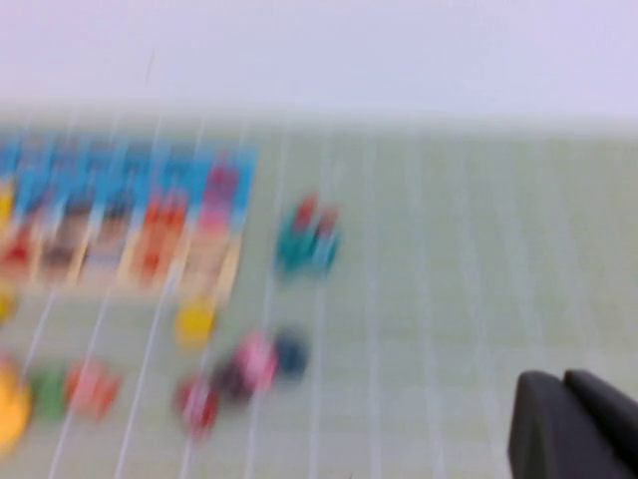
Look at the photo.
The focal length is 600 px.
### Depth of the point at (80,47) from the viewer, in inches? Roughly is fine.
Estimated at 25 in.

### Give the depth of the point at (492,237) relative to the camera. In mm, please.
Depth: 603 mm.

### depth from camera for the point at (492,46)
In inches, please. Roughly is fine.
Roughly 25 in from the viewpoint.

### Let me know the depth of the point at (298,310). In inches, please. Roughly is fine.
Looks like 21 in.

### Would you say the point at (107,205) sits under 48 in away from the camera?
Yes

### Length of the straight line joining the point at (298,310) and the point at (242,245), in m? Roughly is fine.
roughly 0.09 m

